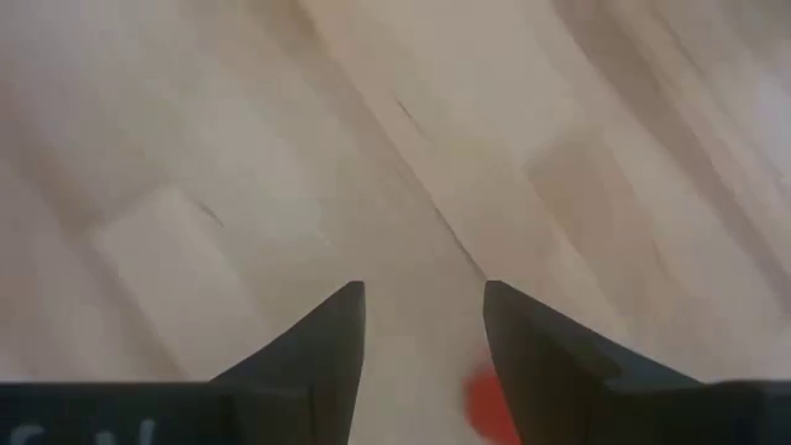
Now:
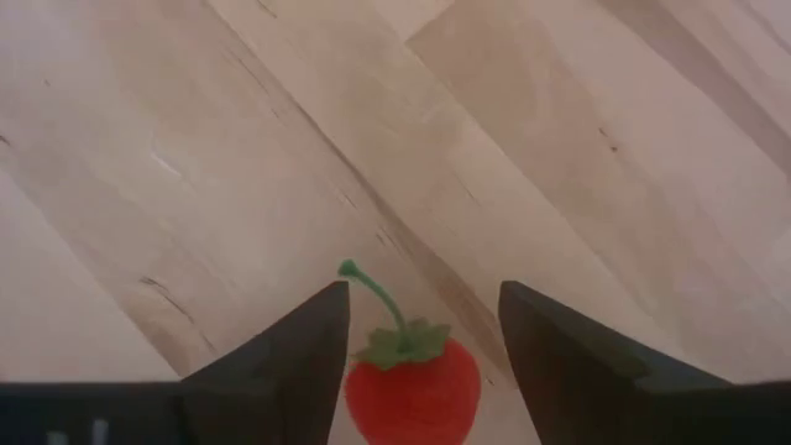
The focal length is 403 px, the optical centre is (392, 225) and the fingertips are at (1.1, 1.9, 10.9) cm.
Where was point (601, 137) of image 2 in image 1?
[656, 263]
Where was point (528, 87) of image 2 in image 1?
[609, 216]
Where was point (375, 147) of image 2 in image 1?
[493, 250]
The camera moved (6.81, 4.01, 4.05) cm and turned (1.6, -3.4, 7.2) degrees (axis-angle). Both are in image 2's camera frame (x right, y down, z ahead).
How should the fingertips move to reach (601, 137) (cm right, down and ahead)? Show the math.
Same point in image 1: (656, 263)
Lens distortion: small
Corrected for the turn = (656, 263) rotated by (-1.6, 3.4, -7.2) degrees = (696, 240)
Shift in y = 240 − 137 = 103 px
Pixels from centre = 240 − 225 = 15 px
Depth = (focal length × move down − pixels from centre × move ahead) / shift = (403 × 4.01 − 15 × 4.05) / 103 = (1616.03 − 60.75) / 103 = 1555.28 / 103 = 15.1 cm
Right of the camera = (x − centre x) × depth / focal length = (601 − 392) × 15.1 / 403 = 7.8 cm
Down from the camera = (y − centre y) × depth / focal length = (137 − 225) × 15.1 / 403 = -3.3 cm
From the fingertips = (right, down, depth) − fingertips = (7.8, -3.3, 15.1) − (1.1, 1.9, 10.9) = (6.7, -5.2, 4.2) cm
If I closed now, would that point be between the fingertips? no
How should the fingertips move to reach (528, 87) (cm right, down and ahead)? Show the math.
Same point in image 1: (609, 216)
Lens distortion: small
Corrected for the turn = (609, 216) rotated by (-1.6, 3.4, -7.2) degrees = (638, 198)
Shift in y = 198 − 87 = 111 px
Pixels from centre = 198 − 225 = -27 px
Depth = (focal length × move down − pixels from centre × move ahead) / shift = (403 × 4.01 − (-27) × 4.05) / 111 = (1616.03 − (-109.35)) / 111 = 1725.38 / 111 = 15.5 cm
Right of the camera = (x − centre x) × depth / focal length = (528 − 392) × 15.5 / 403 = 5.2 cm
Down from the camera = (y − centre y) × depth / focal length = (87 − 225) × 15.5 / 403 = -5.3 cm
From the fingertips = (right, down, depth) − fingertips = (5.2, -5.3, 15.5) − (1.1, 1.9, 10.9) = (4.1, -7.2, 4.6) cm
If I closed now, would that point be between the fingertips? no
